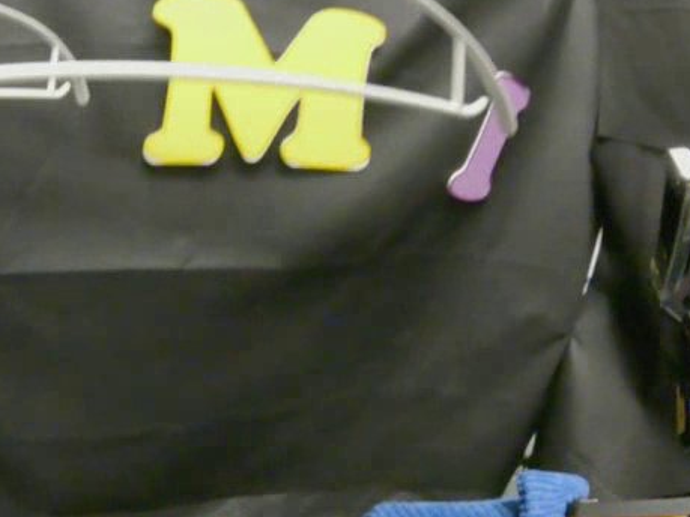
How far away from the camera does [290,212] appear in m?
0.69

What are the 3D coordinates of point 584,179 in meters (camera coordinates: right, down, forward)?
(0.477, -0.189, 0.860)

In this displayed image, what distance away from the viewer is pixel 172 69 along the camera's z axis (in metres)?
0.18

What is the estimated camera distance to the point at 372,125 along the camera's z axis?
712mm

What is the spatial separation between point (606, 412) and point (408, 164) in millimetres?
682

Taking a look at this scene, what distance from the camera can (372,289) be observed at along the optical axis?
79.9 centimetres

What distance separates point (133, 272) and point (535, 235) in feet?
2.31

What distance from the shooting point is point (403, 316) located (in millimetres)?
837

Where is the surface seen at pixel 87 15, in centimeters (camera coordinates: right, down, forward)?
(-31.0, -38.4, 49.5)

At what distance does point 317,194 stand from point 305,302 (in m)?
0.19

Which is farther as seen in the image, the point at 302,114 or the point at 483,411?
the point at 483,411

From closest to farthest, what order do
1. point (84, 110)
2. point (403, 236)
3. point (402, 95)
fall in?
point (402, 95), point (84, 110), point (403, 236)

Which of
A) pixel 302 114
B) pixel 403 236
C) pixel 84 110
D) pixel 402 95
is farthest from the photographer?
pixel 403 236

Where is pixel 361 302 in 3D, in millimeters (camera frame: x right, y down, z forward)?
(28, 82, 795)

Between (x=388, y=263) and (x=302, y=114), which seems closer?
(x=302, y=114)

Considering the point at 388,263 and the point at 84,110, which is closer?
the point at 84,110

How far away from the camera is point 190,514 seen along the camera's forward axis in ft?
2.49

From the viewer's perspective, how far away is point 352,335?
80.4cm

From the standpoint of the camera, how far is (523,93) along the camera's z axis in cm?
80.2

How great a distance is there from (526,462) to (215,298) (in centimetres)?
87.1

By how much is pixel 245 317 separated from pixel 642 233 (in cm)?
74.6

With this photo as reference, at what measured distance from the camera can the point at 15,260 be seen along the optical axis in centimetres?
52.7

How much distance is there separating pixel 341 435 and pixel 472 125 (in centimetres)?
68.2
